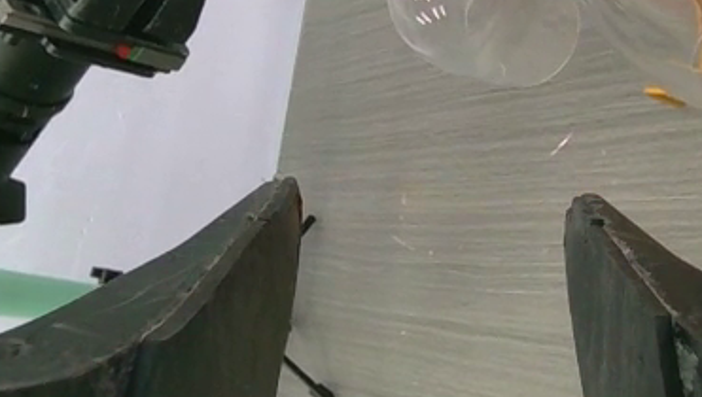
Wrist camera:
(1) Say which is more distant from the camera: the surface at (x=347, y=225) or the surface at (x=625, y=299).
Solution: the surface at (x=347, y=225)
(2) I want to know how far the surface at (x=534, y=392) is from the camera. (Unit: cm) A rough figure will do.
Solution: ~59 cm
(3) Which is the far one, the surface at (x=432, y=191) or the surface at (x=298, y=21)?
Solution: the surface at (x=298, y=21)
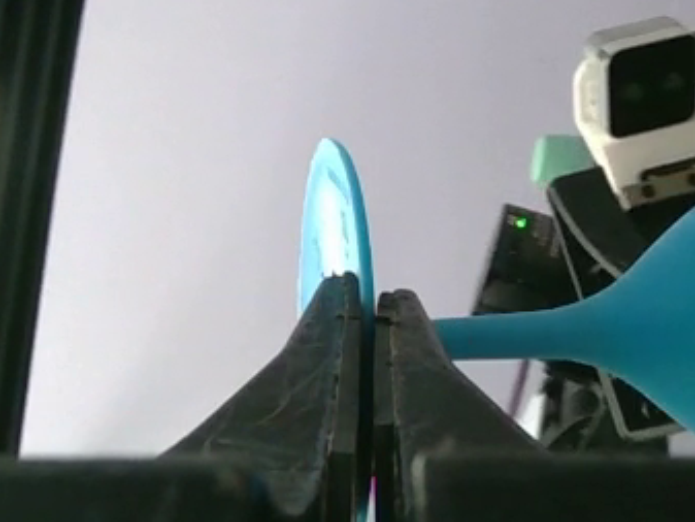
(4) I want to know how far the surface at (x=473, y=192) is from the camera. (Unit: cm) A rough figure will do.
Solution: ~91 cm
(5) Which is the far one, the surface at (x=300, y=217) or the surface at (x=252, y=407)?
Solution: the surface at (x=300, y=217)
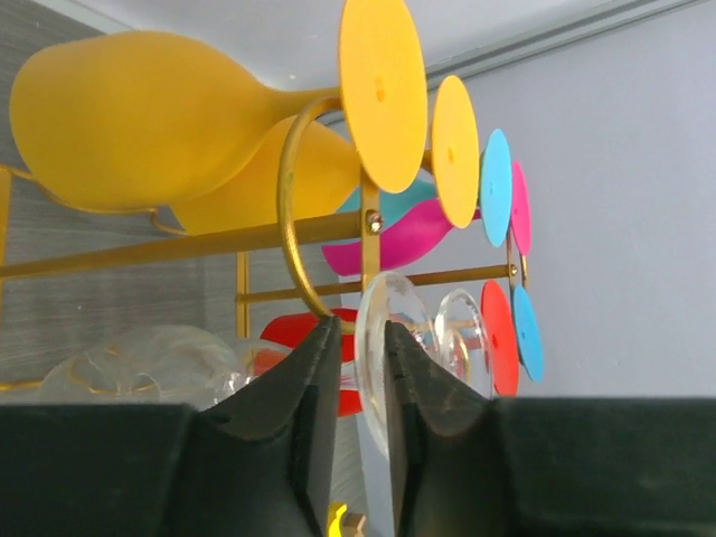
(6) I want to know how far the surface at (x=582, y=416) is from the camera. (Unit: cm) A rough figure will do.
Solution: ~3 cm
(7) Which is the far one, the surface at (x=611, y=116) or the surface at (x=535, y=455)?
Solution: the surface at (x=611, y=116)
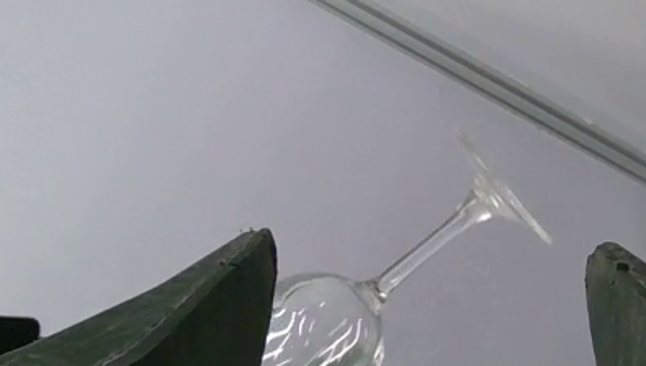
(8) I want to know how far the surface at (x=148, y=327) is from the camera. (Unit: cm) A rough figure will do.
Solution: ~10 cm
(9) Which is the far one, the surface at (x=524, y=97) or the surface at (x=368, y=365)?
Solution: the surface at (x=524, y=97)
